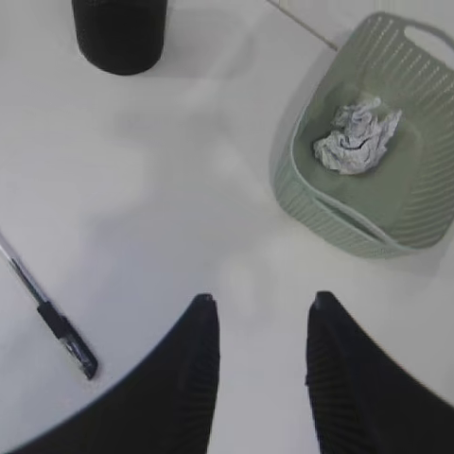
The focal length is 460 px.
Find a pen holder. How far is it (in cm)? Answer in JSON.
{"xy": [119, 32], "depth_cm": 38.7}
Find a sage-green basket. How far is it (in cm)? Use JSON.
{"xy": [392, 210], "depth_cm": 47.1}
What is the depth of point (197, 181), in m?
0.429
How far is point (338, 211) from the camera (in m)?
0.369
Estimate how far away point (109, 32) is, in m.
0.388
